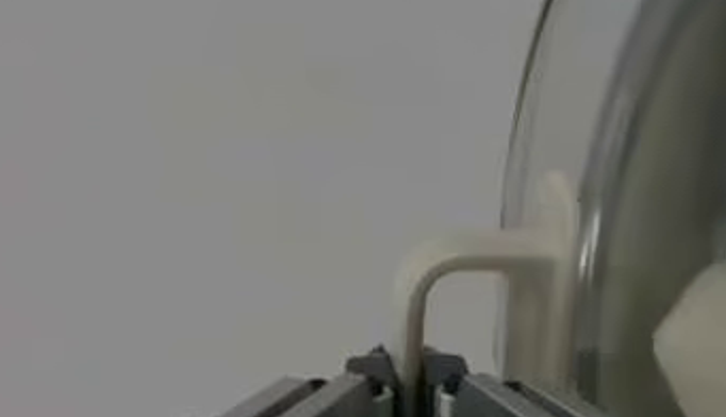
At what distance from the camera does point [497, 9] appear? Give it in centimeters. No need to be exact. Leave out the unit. 47
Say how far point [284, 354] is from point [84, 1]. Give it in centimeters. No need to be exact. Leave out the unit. 30
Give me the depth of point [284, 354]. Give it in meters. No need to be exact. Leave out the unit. 0.52
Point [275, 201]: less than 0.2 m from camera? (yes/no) No
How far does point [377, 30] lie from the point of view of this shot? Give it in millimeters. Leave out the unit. 475
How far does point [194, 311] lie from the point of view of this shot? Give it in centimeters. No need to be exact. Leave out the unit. 53
